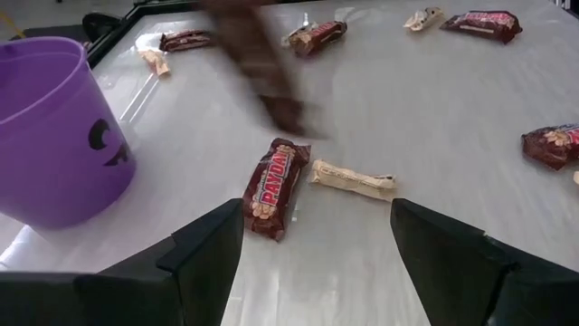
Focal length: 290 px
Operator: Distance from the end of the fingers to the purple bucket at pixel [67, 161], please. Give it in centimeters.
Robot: About 21.2 centimeters straight-line.
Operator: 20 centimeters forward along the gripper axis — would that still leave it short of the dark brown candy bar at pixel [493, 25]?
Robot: Yes.
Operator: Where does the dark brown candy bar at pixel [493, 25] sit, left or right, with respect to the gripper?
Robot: Pretty sure it's right.
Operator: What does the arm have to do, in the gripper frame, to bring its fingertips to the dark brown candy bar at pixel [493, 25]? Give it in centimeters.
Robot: The gripper should go 25.0 centimeters right, 9.8 centimeters up and 32.1 centimeters forward.
